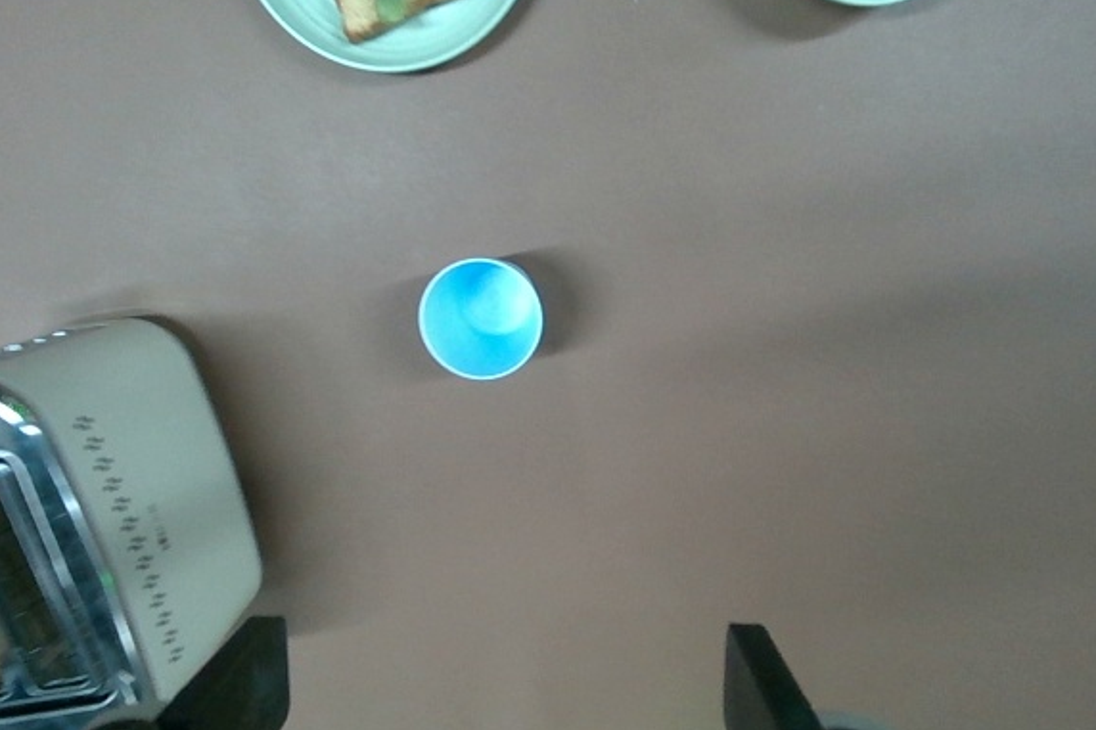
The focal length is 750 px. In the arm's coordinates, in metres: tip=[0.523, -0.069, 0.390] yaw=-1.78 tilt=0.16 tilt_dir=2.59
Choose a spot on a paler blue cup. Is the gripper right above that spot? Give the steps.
Paler blue cup: at (481, 315)
Spot straight below the gripper: (568, 341)
Offset right in the picture ≈ -0.062 m
Offset up in the picture ≈ 0.021 m
Picture right, in the arm's axes = (cos(yaw), sin(yaw)) = (cos(-1.78), sin(-1.78)) = (-0.208, -0.978)
Picture up, in the arm's axes = (-sin(yaw), cos(yaw)) = (0.978, -0.208)
Move = offset right × picture right + offset up × picture up = -0.062 × (-0.208, -0.978) + 0.021 × (0.978, -0.208) = (0.033, 0.056) m
Target = tip + move = (0.523, -0.069) + (0.033, 0.056) = (0.556, -0.013) m
Length of the move = √(0.033² + 0.056²) = 0.065 m
Lined up (within 0.02 m)? 0.065 ≥ 0.02, so no
